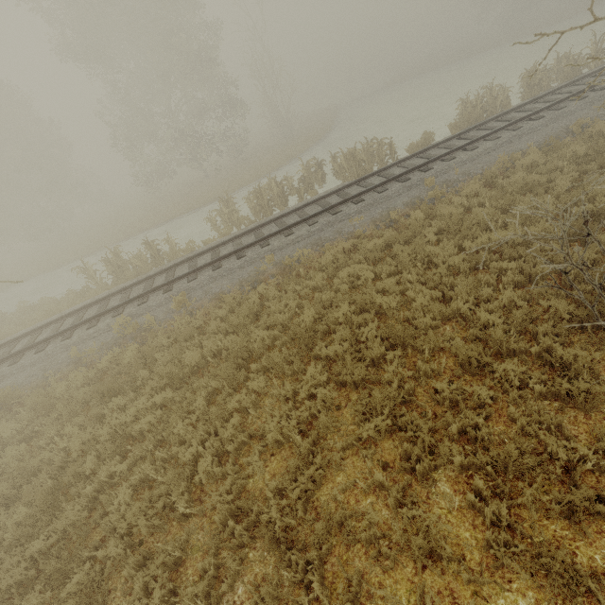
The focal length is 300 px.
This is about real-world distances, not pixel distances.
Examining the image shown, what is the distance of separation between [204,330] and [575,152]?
12.8 meters

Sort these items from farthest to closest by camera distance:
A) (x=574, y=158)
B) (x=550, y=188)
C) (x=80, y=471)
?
1. (x=574, y=158)
2. (x=550, y=188)
3. (x=80, y=471)

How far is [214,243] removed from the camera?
1421 cm

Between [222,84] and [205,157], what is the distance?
6.96 metres

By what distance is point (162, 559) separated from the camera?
13.9 ft

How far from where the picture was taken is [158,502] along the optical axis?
16.3ft

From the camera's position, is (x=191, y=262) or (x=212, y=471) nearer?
(x=212, y=471)

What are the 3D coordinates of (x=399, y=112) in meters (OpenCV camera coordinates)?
(8.99, -17.68, 28.08)

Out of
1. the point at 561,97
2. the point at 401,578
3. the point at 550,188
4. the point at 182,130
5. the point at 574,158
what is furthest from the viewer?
the point at 182,130

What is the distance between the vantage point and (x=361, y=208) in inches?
441

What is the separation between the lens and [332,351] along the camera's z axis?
6.65 metres

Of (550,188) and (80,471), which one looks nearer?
(80,471)

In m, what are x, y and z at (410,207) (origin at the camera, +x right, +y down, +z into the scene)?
(3.72, -3.27, 10.41)

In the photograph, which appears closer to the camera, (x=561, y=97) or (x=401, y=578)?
(x=401, y=578)

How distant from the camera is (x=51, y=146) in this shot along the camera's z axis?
3014 cm

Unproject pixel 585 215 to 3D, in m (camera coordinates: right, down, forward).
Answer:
(3.53, -1.09, 3.77)

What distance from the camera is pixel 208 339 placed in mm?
8328

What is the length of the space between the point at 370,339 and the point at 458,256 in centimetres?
312

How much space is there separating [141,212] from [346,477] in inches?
1250

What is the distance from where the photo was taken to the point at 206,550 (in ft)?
15.1

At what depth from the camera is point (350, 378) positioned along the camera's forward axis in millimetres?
5750

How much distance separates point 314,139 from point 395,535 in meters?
31.5

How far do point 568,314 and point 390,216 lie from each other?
6.06 meters
